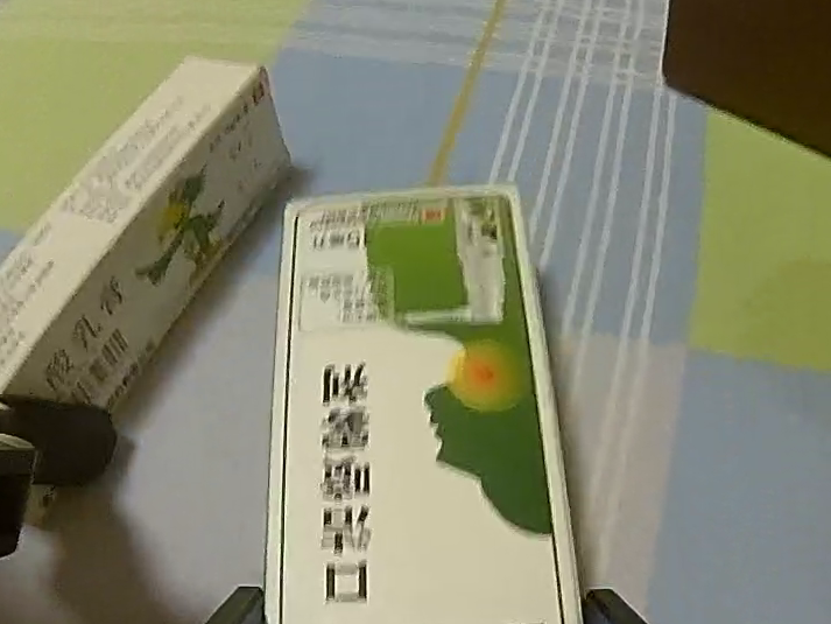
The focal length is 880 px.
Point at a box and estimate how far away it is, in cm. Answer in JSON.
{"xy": [423, 594], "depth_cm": 13.3}
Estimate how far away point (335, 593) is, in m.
0.134
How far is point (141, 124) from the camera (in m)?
0.211
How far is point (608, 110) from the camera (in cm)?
25.6
